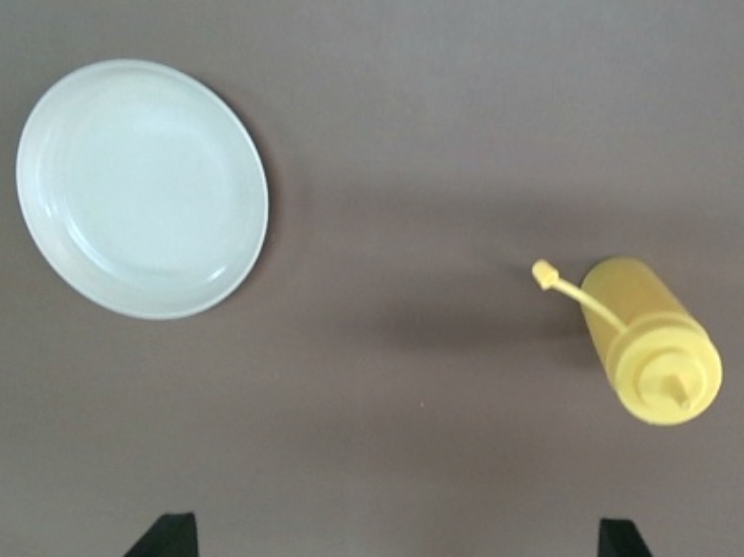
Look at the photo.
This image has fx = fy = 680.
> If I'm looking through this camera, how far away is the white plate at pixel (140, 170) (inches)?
Approximately 21.2 in.
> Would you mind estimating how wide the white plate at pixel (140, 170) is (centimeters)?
Approximately 20.1 cm.
